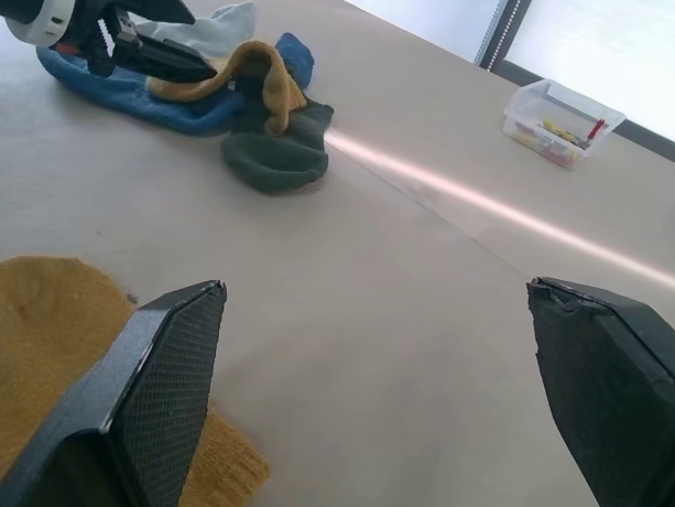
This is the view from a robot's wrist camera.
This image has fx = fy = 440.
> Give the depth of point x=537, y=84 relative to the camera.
47.6 cm
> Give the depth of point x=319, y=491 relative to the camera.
16.5 cm
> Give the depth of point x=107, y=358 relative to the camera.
6.5 cm
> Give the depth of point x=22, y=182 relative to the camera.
24.7 cm
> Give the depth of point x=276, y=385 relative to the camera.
19.4 cm
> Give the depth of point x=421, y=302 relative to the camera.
25.4 cm
